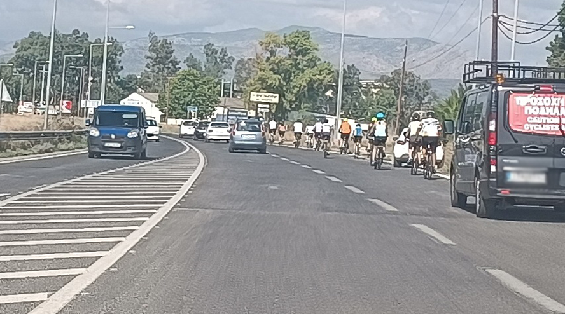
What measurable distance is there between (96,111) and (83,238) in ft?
80.1

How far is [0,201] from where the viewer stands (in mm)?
15685

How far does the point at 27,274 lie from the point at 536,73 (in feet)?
43.2

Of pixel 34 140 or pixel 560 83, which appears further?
pixel 34 140

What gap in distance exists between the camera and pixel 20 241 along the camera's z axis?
11134mm

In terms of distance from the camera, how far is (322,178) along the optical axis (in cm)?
2558

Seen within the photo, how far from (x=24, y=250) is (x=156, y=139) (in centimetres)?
5428

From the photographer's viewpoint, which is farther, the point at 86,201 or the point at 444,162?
the point at 444,162

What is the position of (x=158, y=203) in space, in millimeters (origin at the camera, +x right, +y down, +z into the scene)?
(-2044, 758, 16526)

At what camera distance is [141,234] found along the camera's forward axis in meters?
12.1

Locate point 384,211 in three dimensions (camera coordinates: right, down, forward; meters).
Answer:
(1.65, 0.89, 16.21)

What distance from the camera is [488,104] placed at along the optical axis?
15.3 m

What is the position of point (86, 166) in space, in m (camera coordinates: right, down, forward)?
(-5.58, 0.26, 28.62)

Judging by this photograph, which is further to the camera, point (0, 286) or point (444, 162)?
point (444, 162)

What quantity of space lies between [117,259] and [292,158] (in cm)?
3071

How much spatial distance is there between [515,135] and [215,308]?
8453 millimetres

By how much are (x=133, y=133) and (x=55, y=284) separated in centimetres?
2611

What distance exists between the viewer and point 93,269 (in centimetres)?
936

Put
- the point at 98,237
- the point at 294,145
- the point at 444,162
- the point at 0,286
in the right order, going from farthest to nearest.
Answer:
the point at 294,145
the point at 444,162
the point at 98,237
the point at 0,286

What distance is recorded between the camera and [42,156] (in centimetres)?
3412

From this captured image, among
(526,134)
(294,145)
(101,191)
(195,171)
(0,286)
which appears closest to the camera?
(0,286)

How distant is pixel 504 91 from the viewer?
1521cm

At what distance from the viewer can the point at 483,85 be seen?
1666cm
